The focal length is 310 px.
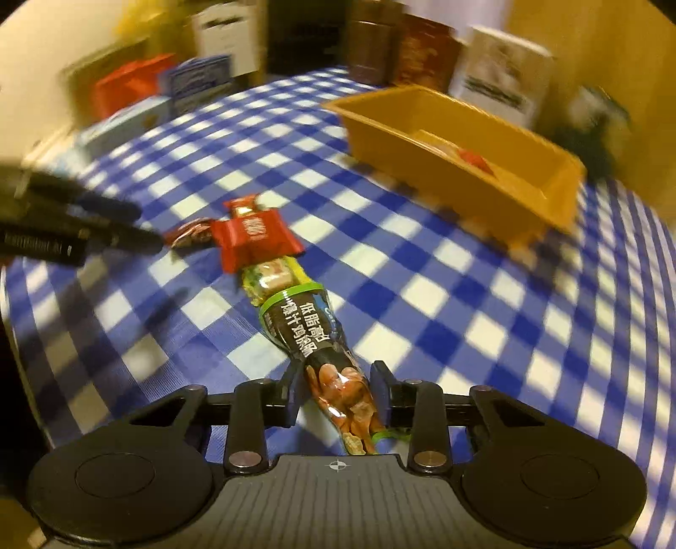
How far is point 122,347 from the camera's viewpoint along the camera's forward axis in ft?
0.582

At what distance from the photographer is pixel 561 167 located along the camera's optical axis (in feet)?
1.022

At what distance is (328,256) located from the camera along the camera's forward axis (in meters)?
0.245

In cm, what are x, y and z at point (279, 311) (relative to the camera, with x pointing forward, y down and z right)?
(17.8, 1.1, -3.4)

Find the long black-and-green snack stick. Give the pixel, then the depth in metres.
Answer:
(315, 338), 0.155 metres

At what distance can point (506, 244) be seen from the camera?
0.272 meters

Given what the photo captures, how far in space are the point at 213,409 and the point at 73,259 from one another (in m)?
0.117

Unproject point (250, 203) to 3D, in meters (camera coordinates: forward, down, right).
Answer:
(0.251, -0.074, -0.074)

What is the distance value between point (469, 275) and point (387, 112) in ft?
0.860

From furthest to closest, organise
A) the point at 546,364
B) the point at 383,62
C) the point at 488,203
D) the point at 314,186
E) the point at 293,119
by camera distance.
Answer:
the point at 383,62
the point at 293,119
the point at 314,186
the point at 488,203
the point at 546,364

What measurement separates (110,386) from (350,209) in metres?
0.245

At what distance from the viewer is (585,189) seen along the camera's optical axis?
1.267 feet

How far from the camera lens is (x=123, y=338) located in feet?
0.597

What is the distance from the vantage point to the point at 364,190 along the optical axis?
12.09 inches

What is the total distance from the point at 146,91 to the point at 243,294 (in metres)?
1.016

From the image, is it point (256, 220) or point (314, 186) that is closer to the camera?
point (256, 220)

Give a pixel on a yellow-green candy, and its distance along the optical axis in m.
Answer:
[275,273], 0.217 m

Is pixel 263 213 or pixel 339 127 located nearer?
pixel 263 213

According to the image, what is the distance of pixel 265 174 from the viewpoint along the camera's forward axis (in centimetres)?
31.1

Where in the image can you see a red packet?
(254, 237)
